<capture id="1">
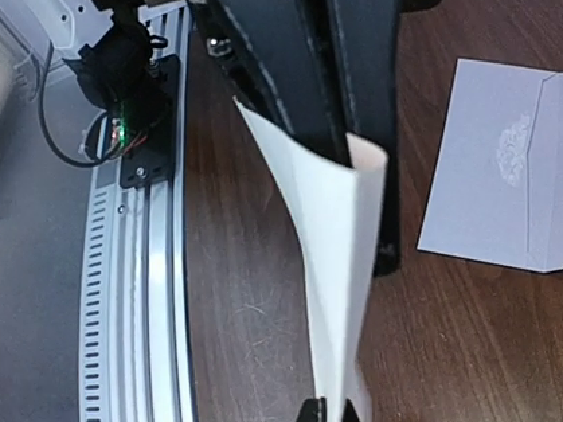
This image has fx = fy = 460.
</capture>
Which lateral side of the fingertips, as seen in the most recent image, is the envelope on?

Right.

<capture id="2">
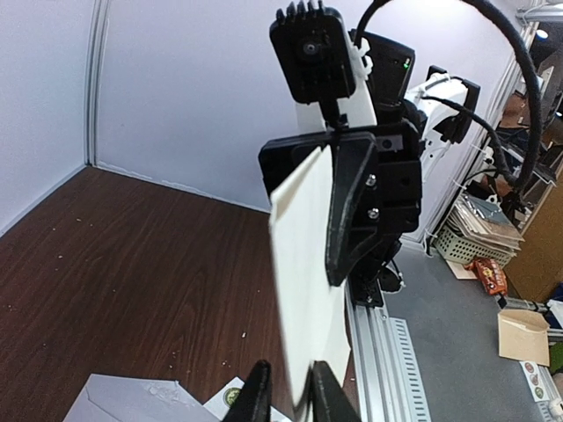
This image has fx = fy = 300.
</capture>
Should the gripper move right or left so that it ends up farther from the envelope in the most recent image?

Right.

